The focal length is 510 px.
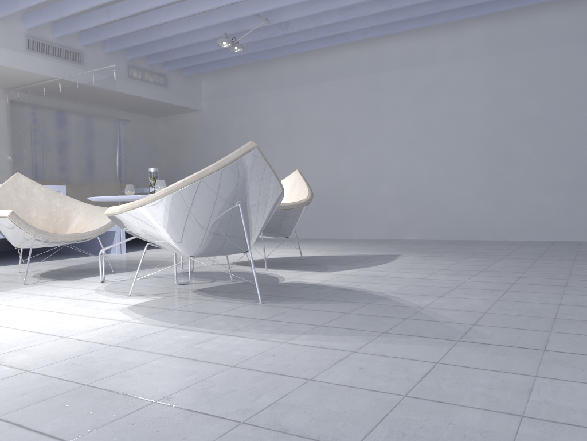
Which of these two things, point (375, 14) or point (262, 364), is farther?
point (375, 14)

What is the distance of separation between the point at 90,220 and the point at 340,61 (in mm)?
4224

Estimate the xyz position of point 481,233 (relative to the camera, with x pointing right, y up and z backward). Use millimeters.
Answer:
(2204, -151, -5951)

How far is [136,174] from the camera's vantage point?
8149mm

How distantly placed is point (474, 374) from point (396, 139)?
17.7 ft

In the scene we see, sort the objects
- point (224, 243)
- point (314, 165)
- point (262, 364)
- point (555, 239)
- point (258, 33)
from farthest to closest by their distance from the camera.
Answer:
point (314, 165) → point (258, 33) → point (555, 239) → point (224, 243) → point (262, 364)

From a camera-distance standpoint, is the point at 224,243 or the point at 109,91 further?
the point at 109,91

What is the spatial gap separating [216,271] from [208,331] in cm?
176

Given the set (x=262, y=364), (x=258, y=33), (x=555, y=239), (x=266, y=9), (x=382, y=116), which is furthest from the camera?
(x=382, y=116)

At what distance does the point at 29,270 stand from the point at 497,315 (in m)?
3.49

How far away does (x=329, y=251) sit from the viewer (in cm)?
496

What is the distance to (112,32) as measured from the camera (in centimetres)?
584

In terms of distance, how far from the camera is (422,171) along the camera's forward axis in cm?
628

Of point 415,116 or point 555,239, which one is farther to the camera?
point 415,116

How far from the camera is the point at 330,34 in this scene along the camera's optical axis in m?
5.98

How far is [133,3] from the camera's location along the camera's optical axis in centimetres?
516

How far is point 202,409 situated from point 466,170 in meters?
5.47

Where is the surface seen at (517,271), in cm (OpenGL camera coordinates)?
(142, -32, -323)

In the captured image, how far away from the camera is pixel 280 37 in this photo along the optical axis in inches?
249

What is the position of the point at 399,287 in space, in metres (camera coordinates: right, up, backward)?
(0.57, -0.36, -2.73)

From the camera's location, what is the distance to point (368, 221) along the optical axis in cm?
667

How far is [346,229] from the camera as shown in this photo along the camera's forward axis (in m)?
6.83

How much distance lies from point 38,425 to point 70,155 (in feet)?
17.1
